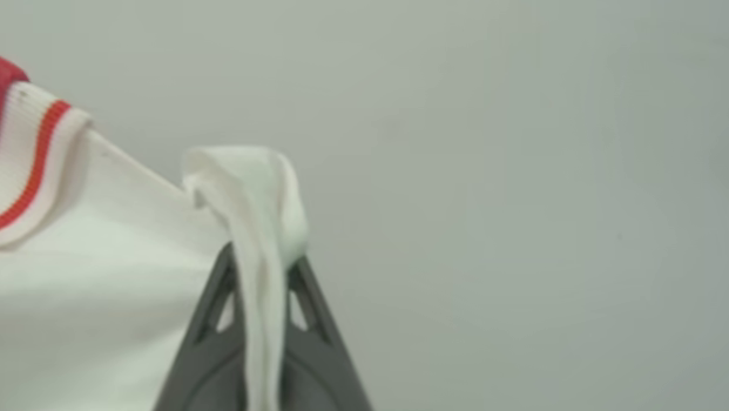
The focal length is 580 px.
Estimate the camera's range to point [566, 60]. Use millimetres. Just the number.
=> 454
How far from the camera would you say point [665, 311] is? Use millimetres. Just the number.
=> 549
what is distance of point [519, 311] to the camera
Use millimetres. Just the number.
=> 548
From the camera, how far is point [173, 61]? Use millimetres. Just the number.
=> 489
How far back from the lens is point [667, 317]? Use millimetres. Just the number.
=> 550
